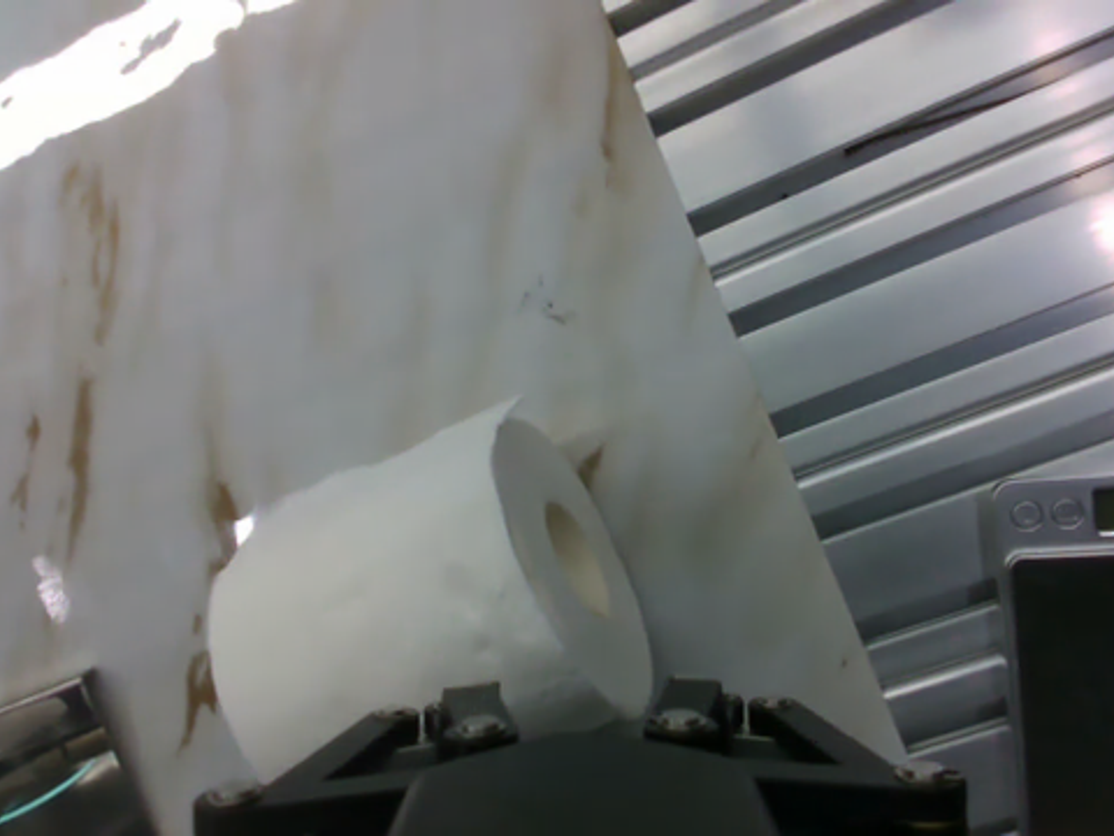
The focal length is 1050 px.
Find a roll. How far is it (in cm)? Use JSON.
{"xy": [423, 579], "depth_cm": 30.4}
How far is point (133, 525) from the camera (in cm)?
43.6
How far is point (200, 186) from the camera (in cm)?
42.4
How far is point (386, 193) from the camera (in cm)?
40.7
